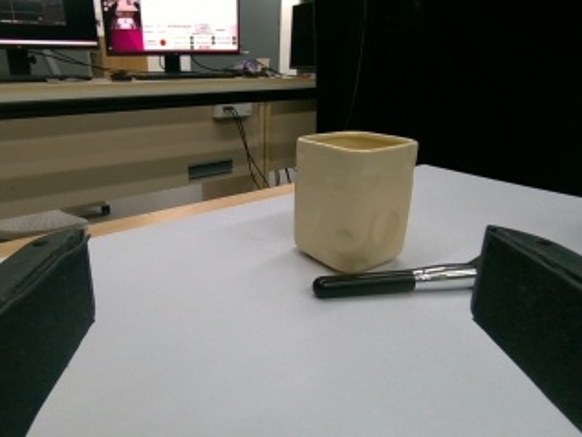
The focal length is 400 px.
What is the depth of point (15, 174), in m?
1.307
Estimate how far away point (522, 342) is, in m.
0.077
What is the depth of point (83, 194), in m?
1.461
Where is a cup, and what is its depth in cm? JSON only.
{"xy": [352, 202], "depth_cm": 31.2}
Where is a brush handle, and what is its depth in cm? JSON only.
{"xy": [366, 284], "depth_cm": 30.6}
